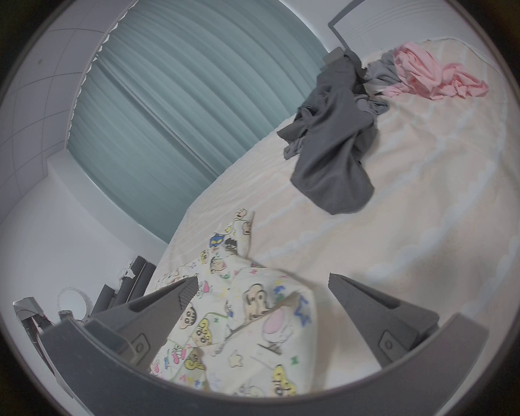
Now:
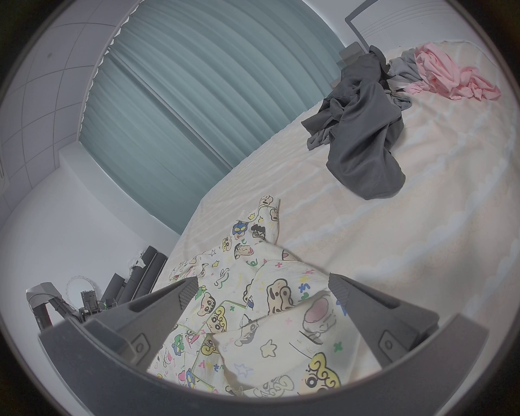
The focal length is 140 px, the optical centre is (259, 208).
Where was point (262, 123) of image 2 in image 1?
[247, 130]
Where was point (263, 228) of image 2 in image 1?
[236, 242]
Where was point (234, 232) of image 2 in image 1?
[211, 245]
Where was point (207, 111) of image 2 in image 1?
[192, 119]
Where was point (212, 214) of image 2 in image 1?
[196, 224]
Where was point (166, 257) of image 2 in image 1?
[154, 267]
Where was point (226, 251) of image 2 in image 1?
[204, 264]
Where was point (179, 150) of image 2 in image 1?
[166, 159]
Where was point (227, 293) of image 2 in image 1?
[203, 306]
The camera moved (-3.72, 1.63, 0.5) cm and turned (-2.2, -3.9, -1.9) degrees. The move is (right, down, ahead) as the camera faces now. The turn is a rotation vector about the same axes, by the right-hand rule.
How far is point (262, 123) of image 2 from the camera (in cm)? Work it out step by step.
Match in image 1: (247, 130)
Lens distortion: too large to triangulate
Depth by eye ≈ 120.8 cm
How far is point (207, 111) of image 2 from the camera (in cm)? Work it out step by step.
Match in image 1: (192, 119)
Lens distortion: too large to triangulate
Depth by eye ≈ 113.8 cm
